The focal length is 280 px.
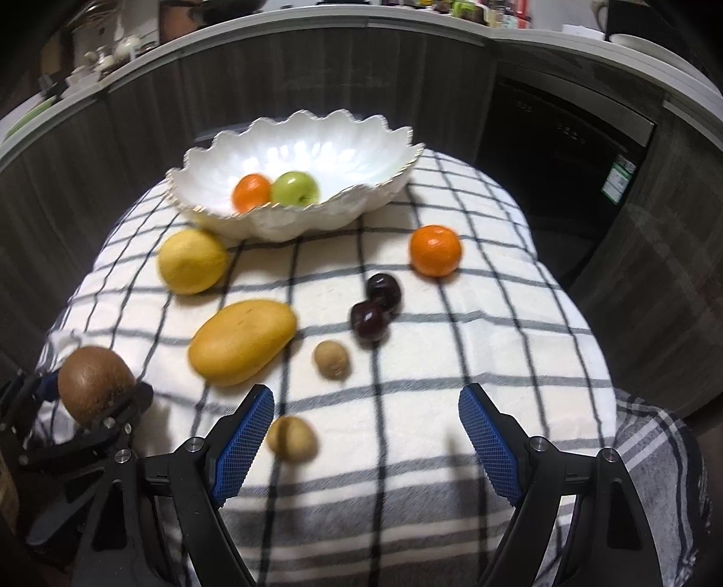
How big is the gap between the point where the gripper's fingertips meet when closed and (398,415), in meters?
0.045

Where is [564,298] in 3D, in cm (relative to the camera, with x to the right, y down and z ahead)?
(19.7, -1.3, 22.6)

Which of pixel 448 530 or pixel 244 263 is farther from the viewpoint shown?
pixel 244 263

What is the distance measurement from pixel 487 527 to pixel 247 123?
3.450 ft

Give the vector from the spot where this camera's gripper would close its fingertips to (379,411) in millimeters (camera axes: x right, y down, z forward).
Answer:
(7, 24, 33)

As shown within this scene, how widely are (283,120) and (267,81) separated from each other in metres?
0.153

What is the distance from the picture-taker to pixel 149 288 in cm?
21.2

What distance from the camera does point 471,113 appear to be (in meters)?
0.698

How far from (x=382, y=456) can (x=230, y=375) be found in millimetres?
100

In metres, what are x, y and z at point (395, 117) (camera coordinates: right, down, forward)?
(0.095, -0.620, 0.728)

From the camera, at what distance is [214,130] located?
2.275 feet

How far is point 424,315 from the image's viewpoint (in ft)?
0.682

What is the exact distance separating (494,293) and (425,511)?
18.0 centimetres

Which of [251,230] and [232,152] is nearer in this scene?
[251,230]

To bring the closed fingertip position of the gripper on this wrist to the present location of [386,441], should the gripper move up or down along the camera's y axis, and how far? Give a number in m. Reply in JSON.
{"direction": "down", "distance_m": 0.040}

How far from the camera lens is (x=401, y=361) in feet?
0.605

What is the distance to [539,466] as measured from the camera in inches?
2.38

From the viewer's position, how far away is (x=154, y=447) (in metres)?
0.129

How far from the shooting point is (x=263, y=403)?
103 millimetres

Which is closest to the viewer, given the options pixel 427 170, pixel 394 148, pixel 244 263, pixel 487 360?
pixel 487 360

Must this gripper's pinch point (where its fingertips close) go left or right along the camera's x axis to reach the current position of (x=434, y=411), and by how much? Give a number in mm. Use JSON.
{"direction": "right", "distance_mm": 41}

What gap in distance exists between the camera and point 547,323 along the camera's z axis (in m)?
0.206

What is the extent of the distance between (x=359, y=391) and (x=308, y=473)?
2.40 inches

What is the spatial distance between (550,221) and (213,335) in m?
0.656

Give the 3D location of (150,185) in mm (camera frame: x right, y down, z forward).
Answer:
(-875, -512, 794)

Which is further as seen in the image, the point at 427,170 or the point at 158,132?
the point at 158,132

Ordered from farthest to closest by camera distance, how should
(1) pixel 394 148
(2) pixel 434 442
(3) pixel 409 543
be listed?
(1) pixel 394 148 > (2) pixel 434 442 > (3) pixel 409 543
